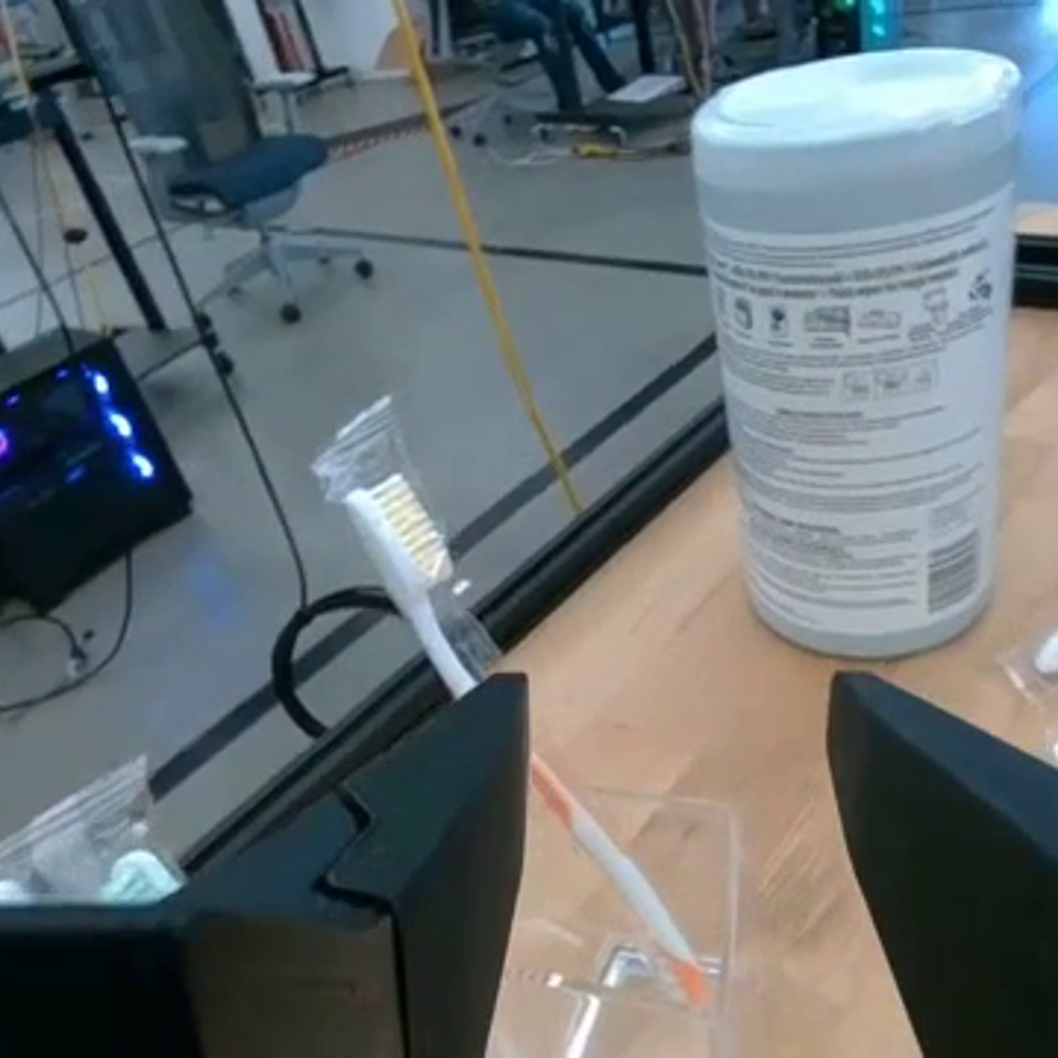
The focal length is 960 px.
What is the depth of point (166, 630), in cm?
204.5
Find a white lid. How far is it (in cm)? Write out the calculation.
Position in the image: (836, 113)
Edges: (695, 131), (1019, 97)
Span in pixels = sqrt((1019 - 695)^2 + (131 - 97)^2) = 326 px
Real span: about 10.1 cm
Depth = focal length * real span / span in pixels = 960 * 10.1 / 326 = 29.7 cm
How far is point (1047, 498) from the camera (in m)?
0.457
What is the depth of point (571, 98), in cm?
451.9
